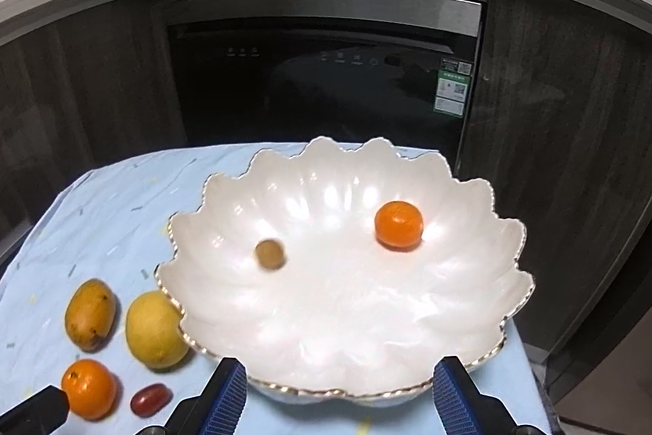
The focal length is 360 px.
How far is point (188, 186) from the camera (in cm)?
42.4
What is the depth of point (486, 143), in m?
0.485
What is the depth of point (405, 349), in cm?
25.8
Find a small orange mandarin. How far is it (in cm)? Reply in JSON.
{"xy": [397, 221], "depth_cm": 32.0}
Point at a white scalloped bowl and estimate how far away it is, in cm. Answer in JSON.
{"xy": [358, 320], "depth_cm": 28.3}
